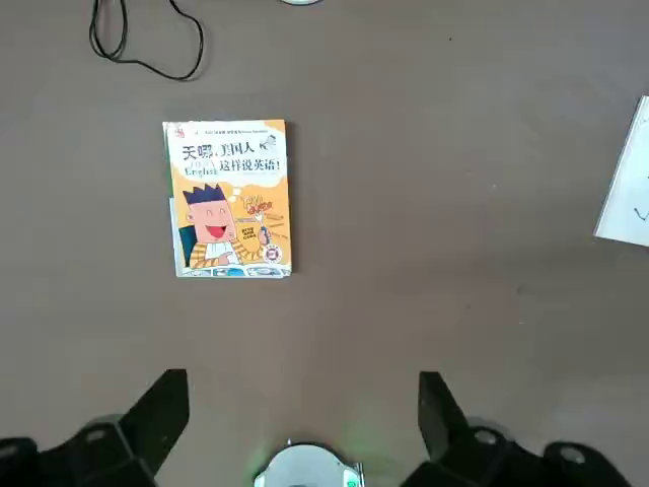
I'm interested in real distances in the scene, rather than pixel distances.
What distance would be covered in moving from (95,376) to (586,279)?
85.6cm

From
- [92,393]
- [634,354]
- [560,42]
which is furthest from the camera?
[92,393]

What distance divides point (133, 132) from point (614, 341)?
2.790 feet

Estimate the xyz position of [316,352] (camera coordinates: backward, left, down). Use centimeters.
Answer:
(-67.5, 1.6, 17.7)

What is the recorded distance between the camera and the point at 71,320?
2.217 feet

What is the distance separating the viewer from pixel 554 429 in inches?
27.33

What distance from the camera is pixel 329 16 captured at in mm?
559

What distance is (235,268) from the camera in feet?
2.03

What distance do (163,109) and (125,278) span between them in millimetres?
284

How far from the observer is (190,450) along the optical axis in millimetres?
727

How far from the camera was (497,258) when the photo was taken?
62.8 cm

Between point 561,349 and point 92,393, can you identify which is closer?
point 561,349

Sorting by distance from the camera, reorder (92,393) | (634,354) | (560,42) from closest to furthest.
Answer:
(560,42)
(634,354)
(92,393)

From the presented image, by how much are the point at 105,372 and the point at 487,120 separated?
0.76 meters

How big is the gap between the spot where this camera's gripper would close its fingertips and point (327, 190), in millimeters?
478

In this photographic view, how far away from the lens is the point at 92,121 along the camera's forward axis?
60.2 cm

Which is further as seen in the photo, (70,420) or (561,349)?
(70,420)

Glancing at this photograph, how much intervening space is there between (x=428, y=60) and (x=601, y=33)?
0.24m

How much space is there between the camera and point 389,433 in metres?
0.71

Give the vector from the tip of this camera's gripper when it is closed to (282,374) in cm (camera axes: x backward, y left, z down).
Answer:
(-53.0, 6.9, 16.9)

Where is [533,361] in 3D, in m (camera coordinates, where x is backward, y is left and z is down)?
(-0.666, -0.354, 0.192)

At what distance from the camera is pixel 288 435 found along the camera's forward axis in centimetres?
71.3

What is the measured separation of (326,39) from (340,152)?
16.2cm

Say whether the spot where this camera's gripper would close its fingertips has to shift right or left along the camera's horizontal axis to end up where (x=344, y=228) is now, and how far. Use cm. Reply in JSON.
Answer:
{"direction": "right", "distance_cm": 3.6}

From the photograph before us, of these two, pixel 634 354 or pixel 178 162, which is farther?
pixel 634 354

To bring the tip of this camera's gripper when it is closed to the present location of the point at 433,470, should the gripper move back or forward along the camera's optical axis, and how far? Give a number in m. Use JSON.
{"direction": "back", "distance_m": 0.079}

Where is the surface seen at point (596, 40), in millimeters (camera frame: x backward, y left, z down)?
(-554, -384, -297)
